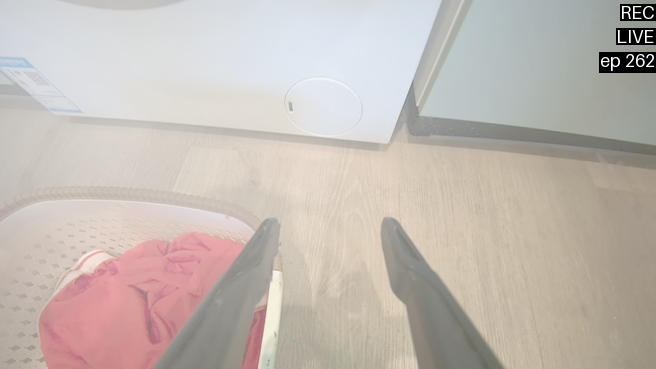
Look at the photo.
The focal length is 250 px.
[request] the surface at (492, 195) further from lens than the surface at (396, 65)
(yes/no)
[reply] Yes.
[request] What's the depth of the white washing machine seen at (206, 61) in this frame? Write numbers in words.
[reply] Thirty-one centimetres.
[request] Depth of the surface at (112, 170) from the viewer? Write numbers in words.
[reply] Forty-two centimetres.
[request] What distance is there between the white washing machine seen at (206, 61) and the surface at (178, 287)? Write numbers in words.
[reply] Twenty-six centimetres.
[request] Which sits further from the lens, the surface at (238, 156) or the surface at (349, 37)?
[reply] The surface at (238, 156).
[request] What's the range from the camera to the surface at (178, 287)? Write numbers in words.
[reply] Twenty-six centimetres.
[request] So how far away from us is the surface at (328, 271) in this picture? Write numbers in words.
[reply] Thirty-five centimetres.
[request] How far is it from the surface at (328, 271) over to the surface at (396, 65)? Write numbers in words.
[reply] Twenty-eight centimetres.
